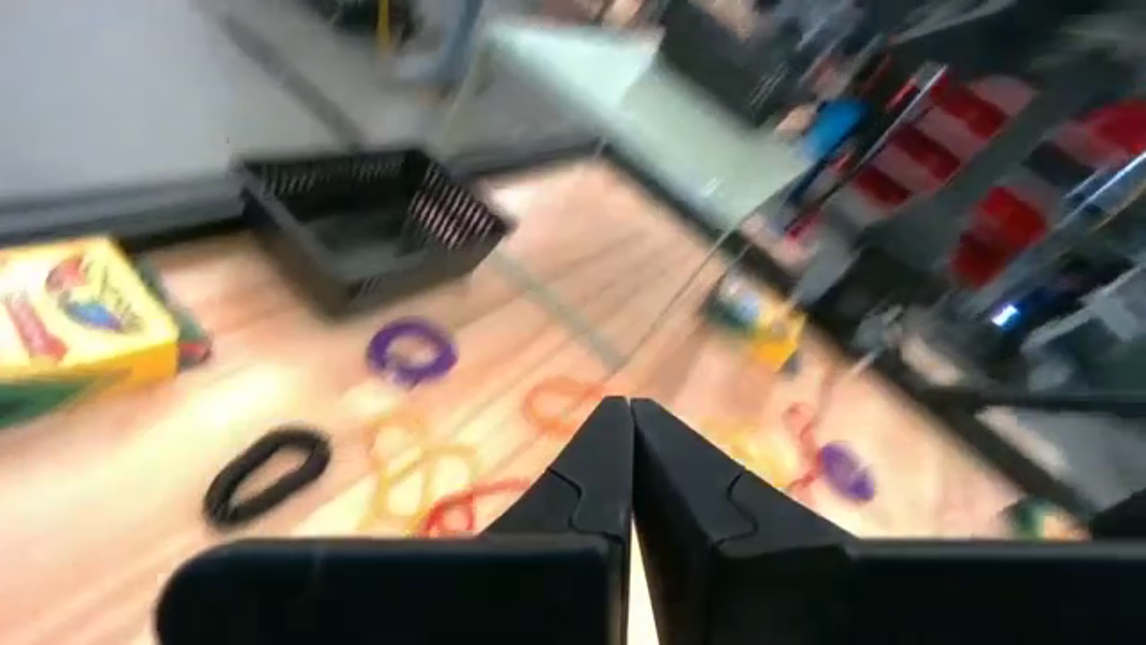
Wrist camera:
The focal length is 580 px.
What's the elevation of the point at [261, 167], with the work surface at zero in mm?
approximately 48 millimeters

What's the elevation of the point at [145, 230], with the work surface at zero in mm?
approximately 16 millimeters

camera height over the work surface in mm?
approximately 268 millimeters

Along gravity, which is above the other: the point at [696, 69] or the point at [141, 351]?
the point at [696, 69]

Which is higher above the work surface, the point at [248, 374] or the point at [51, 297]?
the point at [51, 297]

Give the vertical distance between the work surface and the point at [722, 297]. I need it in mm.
approximately 21 millimeters

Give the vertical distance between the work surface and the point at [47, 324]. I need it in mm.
approximately 29 millimeters

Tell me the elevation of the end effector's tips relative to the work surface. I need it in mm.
approximately 196 millimeters

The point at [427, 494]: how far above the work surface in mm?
approximately 0 millimeters

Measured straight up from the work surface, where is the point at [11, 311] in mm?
approximately 29 millimeters

